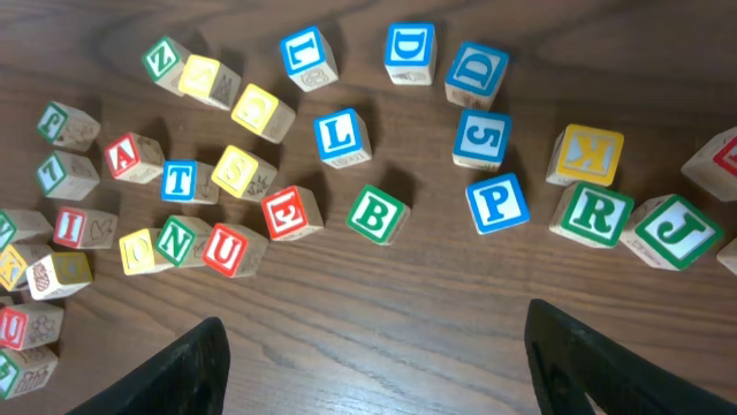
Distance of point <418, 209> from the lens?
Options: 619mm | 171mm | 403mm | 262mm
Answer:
262mm
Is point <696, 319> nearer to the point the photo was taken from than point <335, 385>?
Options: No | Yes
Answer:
Yes
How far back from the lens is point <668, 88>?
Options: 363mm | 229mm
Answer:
229mm
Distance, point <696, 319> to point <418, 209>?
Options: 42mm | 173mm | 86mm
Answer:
173mm
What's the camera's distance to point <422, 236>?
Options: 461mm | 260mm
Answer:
260mm
